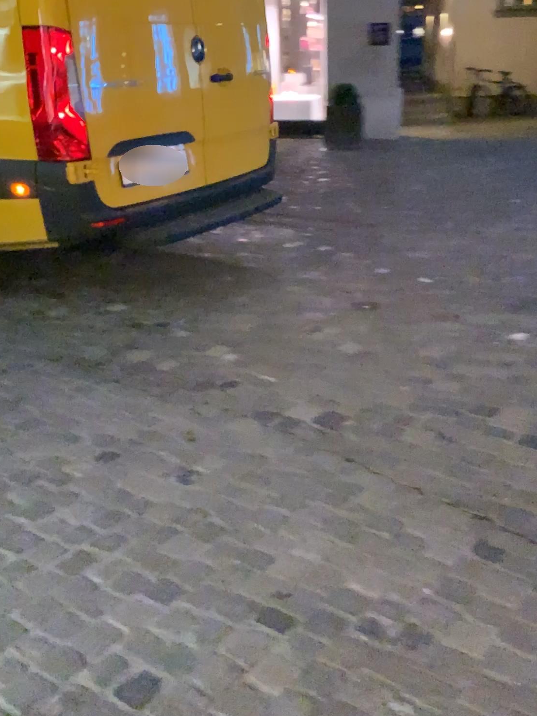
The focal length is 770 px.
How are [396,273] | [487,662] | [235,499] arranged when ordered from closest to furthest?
[487,662] → [235,499] → [396,273]

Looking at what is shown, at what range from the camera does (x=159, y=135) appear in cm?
373

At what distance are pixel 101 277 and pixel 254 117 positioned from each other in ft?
4.43

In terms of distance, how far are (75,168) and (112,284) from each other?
3.69ft

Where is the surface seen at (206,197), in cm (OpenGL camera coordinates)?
(-32, 83, -398)

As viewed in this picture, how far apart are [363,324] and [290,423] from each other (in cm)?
101

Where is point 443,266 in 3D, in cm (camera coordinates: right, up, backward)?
(105, 55, -460)

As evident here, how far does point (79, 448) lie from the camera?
2.74m

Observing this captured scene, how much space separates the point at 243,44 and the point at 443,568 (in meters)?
2.95

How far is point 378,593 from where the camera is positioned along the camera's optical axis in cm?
198

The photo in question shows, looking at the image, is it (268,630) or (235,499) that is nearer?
(268,630)

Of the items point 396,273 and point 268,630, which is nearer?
point 268,630

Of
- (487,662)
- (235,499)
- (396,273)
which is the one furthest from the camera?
(396,273)

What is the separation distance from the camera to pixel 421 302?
157 inches

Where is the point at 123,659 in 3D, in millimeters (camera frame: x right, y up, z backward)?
(-323, -673, -1776)

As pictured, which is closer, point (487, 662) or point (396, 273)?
point (487, 662)

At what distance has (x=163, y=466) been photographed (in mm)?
2614

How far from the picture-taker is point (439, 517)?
2.29 metres

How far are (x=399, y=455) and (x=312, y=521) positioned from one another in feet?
1.58

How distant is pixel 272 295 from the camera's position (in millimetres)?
4186

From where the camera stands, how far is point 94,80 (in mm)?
3384

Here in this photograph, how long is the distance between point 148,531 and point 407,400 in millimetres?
1190

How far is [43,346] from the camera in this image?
12.0 feet
